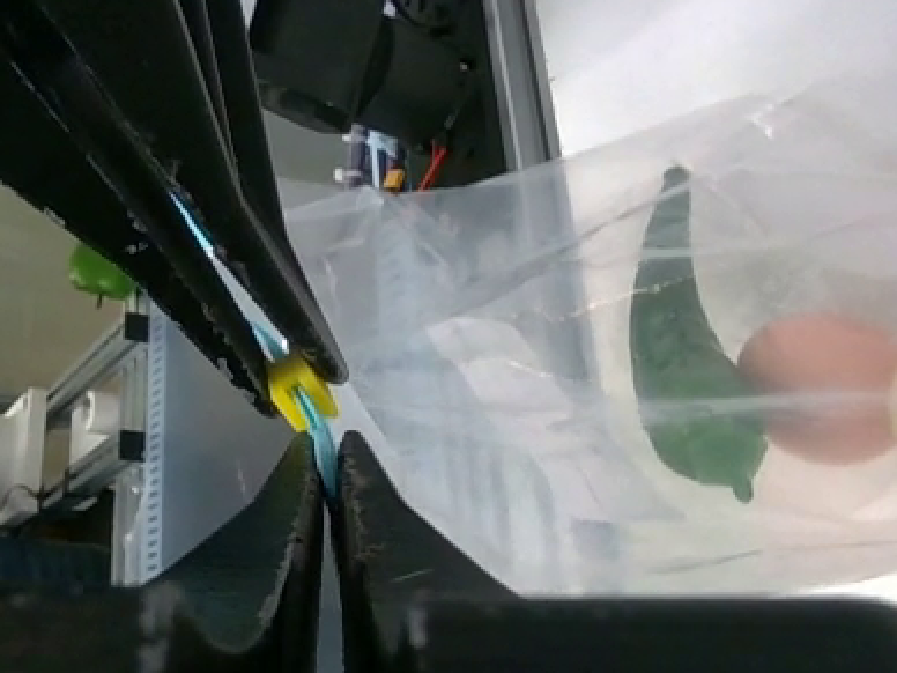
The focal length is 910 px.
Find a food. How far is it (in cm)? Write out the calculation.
Pixel: (824, 368)
Edges: (809, 459), (827, 312)
Size in the image = √((827 − 809)² + (459 − 312)²) = 148 px
Actual size ≈ 5.4 cm
Distance from the camera = focal length × actual size ÷ size in the image = 910 × 5.4 ÷ 148 = 33.2 cm
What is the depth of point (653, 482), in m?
0.377
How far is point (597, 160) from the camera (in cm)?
43.9
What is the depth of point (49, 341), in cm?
212.0
